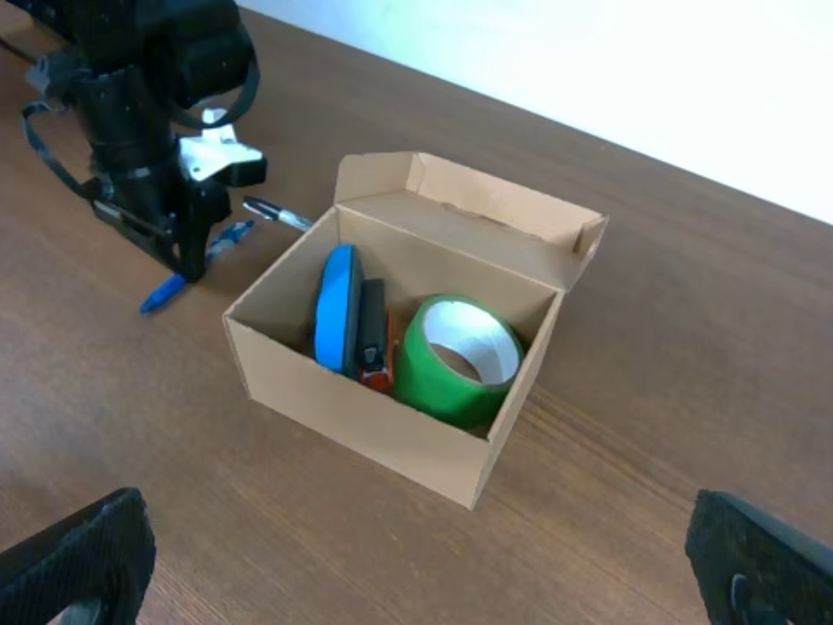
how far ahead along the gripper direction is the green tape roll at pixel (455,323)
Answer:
32.3 centimetres.
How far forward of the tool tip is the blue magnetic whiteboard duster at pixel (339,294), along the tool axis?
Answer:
30.8 centimetres.
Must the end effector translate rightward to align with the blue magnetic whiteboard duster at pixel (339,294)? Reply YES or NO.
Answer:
NO.
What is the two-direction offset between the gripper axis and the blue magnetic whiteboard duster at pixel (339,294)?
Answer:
6.5 centimetres to the left, then 8.9 centimetres down.
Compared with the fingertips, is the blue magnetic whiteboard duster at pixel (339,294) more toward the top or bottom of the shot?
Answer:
Top.
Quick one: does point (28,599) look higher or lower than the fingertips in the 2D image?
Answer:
Lower.
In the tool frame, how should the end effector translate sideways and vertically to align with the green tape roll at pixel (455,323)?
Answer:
2.1 centimetres to the right, then 12.0 centimetres down.
